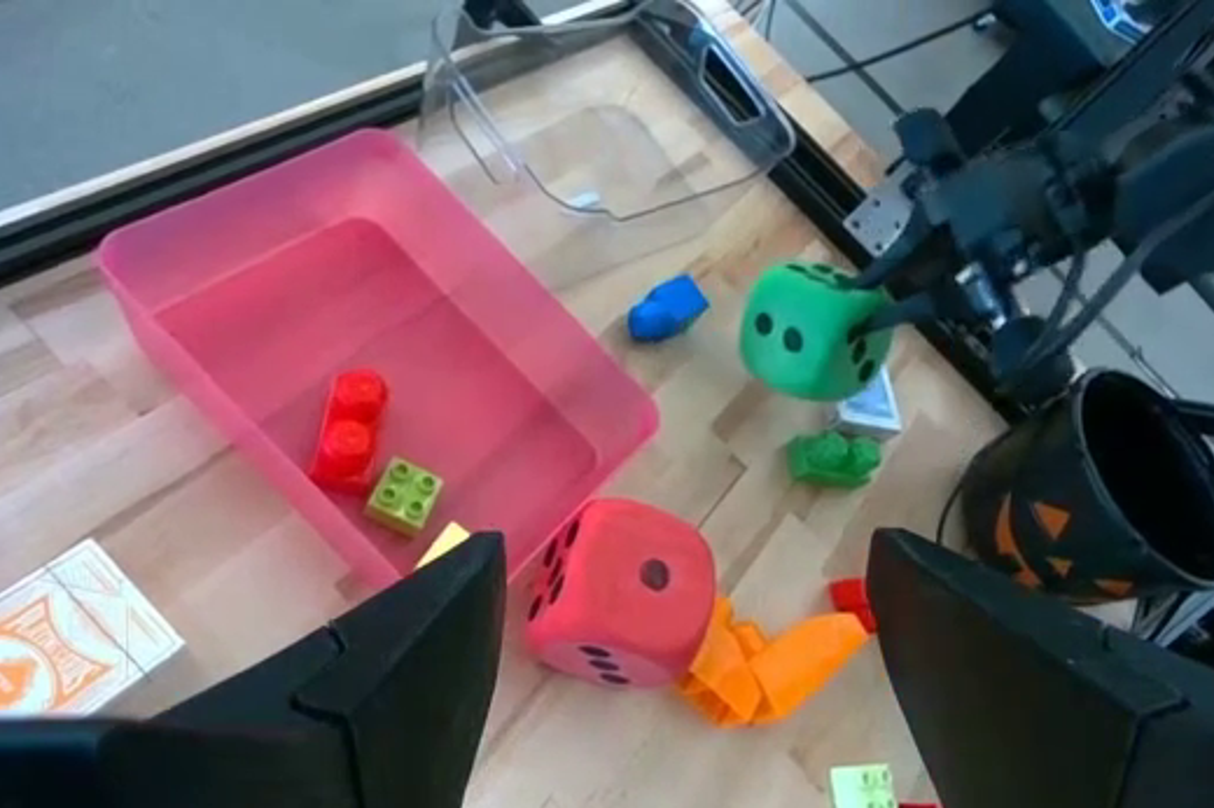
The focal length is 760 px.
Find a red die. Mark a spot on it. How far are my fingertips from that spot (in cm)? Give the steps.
Where the fingertips would meet: pixel (695, 559), depth ≈ 11.0 cm
Red die: pixel (626, 584), depth ≈ 38.3 cm
Forward = object depth - fingertip depth = 38.3 - 11.0 = 27.3 cm
Right of the fingertips ≈ -0.9 cm
Down from the fingertips ≈ 6.1 cm
Straight-line distance = √(forward² + right² + down²) = √(27.3² + (-0.9)² + 6.1²) = 28.0 cm
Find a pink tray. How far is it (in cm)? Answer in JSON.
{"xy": [325, 269], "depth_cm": 47.5}
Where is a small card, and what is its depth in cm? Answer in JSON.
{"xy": [61, 643], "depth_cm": 32.1}
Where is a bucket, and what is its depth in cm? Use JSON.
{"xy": [1098, 505], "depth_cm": 51.5}
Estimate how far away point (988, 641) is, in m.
0.077
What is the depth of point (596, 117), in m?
0.659
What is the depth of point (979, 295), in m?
0.445
